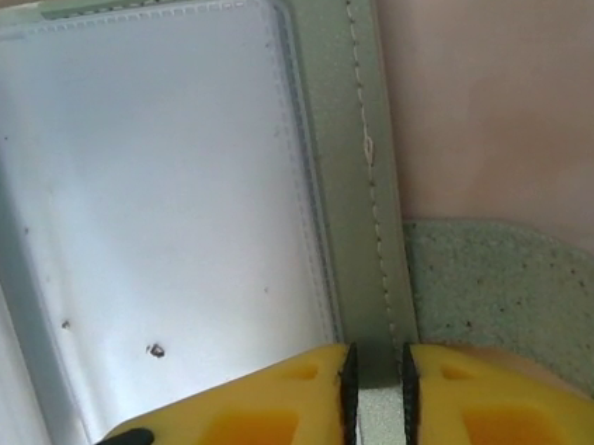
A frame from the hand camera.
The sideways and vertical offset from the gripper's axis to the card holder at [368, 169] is 2 mm left and 35 mm up.
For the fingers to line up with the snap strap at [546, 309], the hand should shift 25 mm right.
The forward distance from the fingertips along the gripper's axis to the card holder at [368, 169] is 7 mm.
